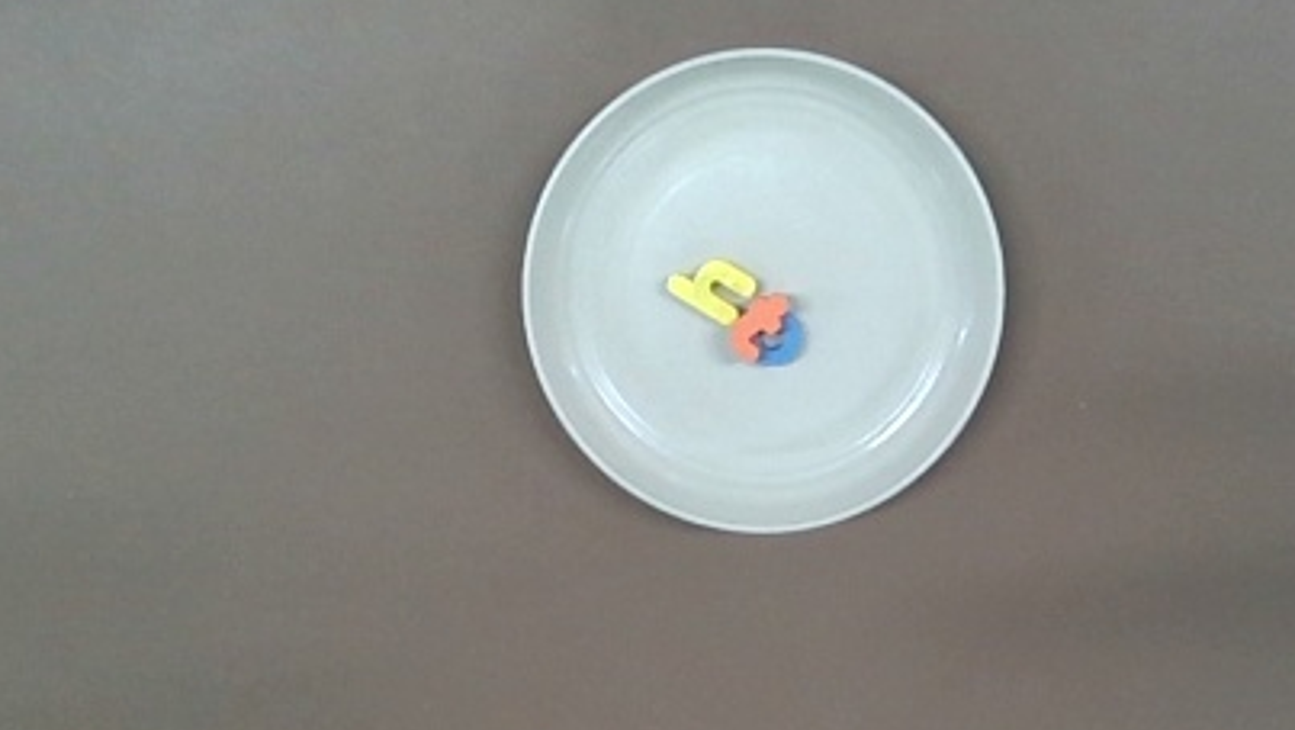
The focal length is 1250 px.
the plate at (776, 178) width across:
20 centimeters
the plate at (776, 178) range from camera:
52 centimeters
